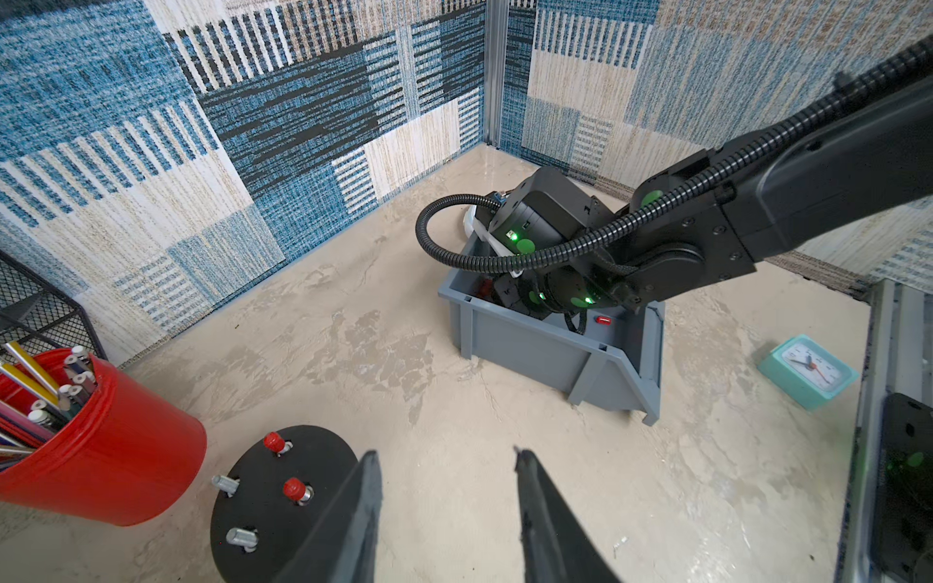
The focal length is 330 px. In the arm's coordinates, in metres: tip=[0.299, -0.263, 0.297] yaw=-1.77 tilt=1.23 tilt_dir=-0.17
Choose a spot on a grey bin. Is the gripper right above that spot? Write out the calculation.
Grey bin: at (604, 367)
Going straight down, the gripper lands at: (471, 568)
Offset right in the picture ≈ 0.137 m
Offset up in the picture ≈ 0.135 m
Picture right, in the arm's axes = (cos(yaw), sin(yaw)) = (cos(-1.77), sin(-1.77)) = (-0.198, -0.980)
Picture up, in the arm's axes = (-sin(yaw), cos(yaw)) = (0.980, -0.198)
Move = offset right · picture right + offset up · picture up = 0.137 · (-0.198, -0.980) + 0.135 · (0.980, -0.198) = (0.105, -0.161) m
Target = tip + move = (0.299, -0.263) + (0.105, -0.161) = (0.404, -0.424) m
Distance to move = √(0.105² + (-0.161)²) = 0.192 m
Lined up (within 0.02 m)? 0.192 ≥ 0.02, so no
